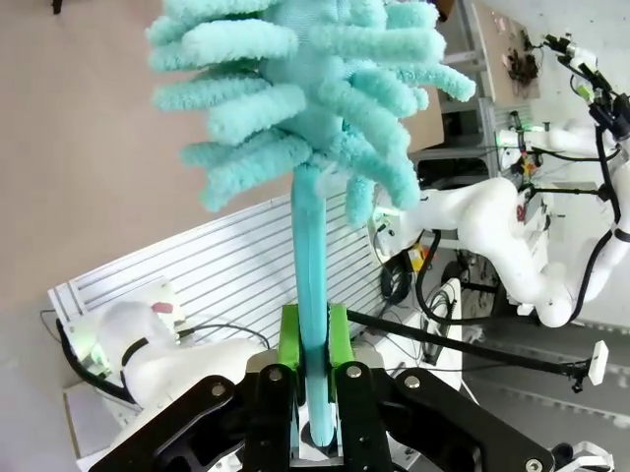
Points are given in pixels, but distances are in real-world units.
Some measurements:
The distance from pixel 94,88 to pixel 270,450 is 21.3 in.
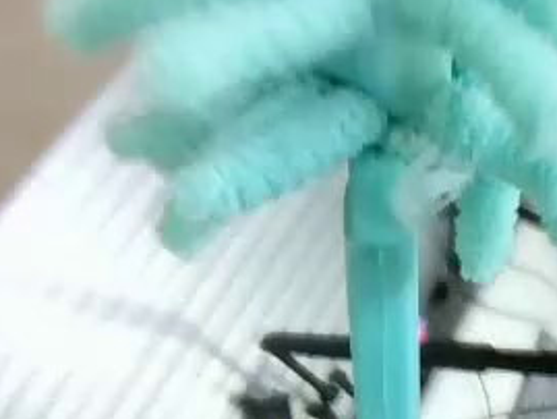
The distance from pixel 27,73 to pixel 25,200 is 6.8 in.
